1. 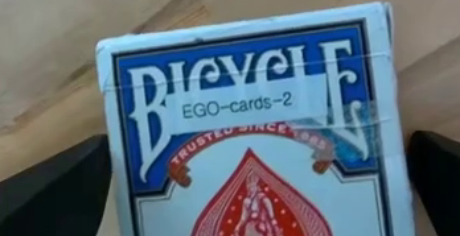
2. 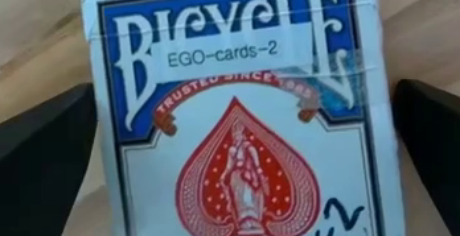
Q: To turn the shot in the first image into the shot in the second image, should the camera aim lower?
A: Yes
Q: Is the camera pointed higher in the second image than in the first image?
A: No
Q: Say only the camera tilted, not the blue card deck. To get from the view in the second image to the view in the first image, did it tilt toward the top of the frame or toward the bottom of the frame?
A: Toward the top of the frame
